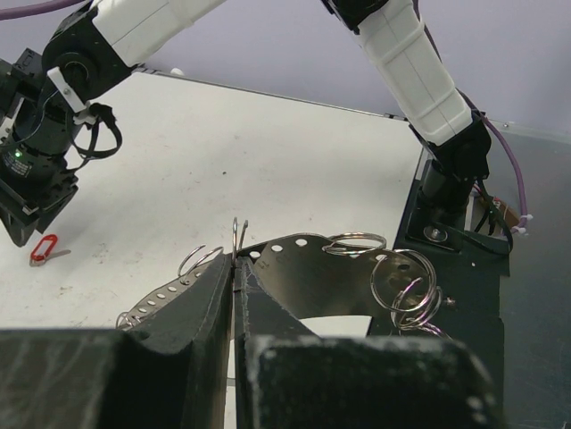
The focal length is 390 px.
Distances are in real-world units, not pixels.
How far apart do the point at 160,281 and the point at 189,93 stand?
21.04 inches

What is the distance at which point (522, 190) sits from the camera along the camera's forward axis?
2.033 feet

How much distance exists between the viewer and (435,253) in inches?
20.41

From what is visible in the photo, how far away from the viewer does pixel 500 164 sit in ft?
2.23

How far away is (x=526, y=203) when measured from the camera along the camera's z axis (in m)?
0.60

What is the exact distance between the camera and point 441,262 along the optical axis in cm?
50.6

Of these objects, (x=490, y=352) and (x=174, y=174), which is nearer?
(x=490, y=352)

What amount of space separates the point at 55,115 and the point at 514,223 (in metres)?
0.59

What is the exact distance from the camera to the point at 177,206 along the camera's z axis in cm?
57.4

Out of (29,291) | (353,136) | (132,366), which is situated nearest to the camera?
(132,366)

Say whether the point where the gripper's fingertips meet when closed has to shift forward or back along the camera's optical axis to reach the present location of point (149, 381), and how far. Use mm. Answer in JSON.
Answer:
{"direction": "back", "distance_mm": 104}

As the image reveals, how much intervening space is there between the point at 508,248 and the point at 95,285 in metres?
0.53

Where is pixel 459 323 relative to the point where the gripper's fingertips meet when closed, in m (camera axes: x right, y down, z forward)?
(0.209, 0.101, 0.292)

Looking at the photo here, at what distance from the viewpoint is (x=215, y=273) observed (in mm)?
119

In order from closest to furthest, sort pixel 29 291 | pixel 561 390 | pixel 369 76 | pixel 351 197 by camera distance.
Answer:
1. pixel 561 390
2. pixel 29 291
3. pixel 351 197
4. pixel 369 76

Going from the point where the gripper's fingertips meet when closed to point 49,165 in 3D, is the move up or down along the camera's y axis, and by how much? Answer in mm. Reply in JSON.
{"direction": "up", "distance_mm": 71}

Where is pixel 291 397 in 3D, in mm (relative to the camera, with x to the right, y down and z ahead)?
(0, 14, 30)

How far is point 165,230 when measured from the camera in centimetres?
53.6

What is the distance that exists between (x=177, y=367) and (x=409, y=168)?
0.66m

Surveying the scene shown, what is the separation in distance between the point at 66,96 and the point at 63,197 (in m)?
0.15

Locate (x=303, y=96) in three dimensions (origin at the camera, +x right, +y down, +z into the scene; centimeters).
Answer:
(4.0, -27.0, 90.1)

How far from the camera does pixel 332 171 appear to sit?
2.137 ft

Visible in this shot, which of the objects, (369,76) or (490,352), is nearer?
(490,352)

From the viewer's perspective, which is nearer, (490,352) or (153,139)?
(490,352)

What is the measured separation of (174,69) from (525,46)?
2.503ft

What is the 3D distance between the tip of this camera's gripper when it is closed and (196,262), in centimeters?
35.6

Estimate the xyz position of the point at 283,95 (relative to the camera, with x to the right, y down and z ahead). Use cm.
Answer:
(-0.7, -28.0, 91.6)
